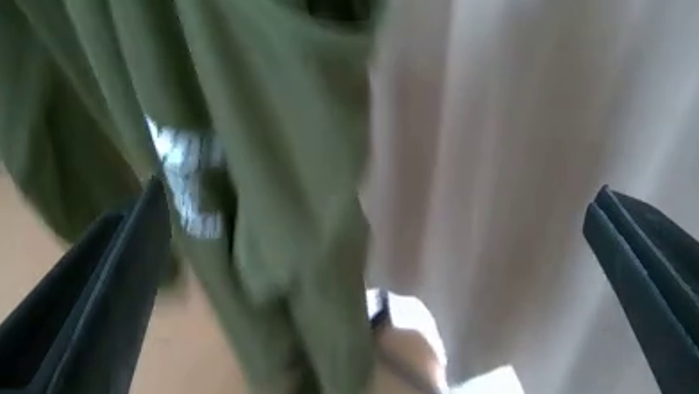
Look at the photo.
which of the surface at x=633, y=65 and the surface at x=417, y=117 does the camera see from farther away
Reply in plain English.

The surface at x=417, y=117 sits farther back.

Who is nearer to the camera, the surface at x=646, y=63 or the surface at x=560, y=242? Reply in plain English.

Should be the surface at x=646, y=63.

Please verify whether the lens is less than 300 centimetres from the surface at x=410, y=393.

Yep.

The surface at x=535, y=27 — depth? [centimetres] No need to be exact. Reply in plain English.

That's 58 centimetres.

